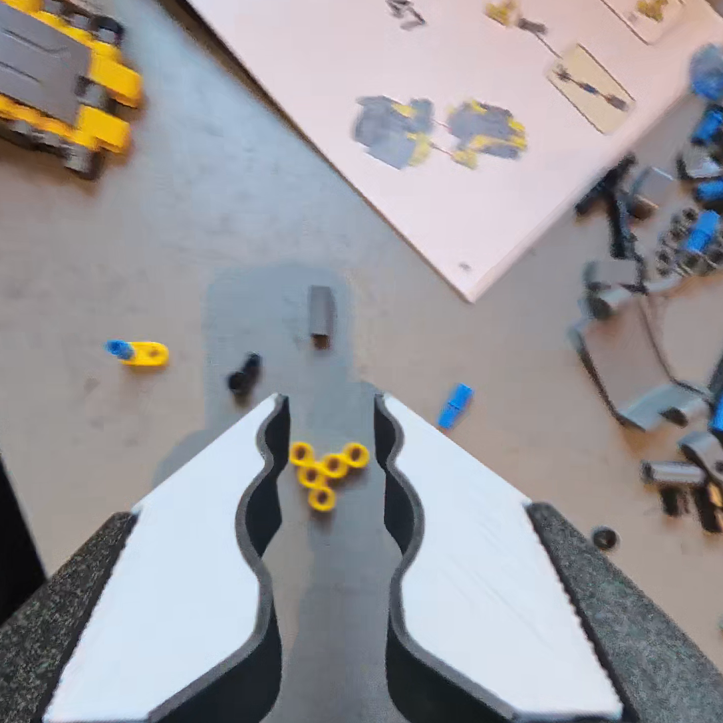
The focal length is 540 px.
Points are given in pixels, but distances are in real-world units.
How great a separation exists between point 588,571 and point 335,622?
0.372 ft

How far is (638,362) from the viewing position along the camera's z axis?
18.5 cm

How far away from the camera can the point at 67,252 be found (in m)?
0.186

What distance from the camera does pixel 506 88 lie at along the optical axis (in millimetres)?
202

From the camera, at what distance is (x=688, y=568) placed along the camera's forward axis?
17.7 cm

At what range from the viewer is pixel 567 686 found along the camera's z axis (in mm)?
61

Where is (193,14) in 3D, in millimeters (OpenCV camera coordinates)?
(-58, -113, 202)

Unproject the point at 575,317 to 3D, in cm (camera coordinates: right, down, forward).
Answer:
(7.1, -1.2, 19.0)

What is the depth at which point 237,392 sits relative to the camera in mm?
174

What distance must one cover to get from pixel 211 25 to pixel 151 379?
0.113 meters

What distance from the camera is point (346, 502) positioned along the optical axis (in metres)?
0.176

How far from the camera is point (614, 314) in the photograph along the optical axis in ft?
0.580

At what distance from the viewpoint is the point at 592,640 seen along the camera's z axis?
0.223ft

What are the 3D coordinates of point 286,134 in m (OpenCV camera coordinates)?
(-0.026, -0.073, 0.197)
